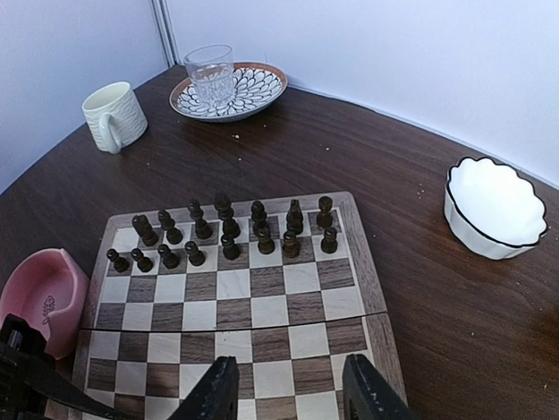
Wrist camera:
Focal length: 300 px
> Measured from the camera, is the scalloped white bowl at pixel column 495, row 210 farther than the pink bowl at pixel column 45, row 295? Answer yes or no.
yes
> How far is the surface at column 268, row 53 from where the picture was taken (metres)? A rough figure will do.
Close to 0.55 metres.
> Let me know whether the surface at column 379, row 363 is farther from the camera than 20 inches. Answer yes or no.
no
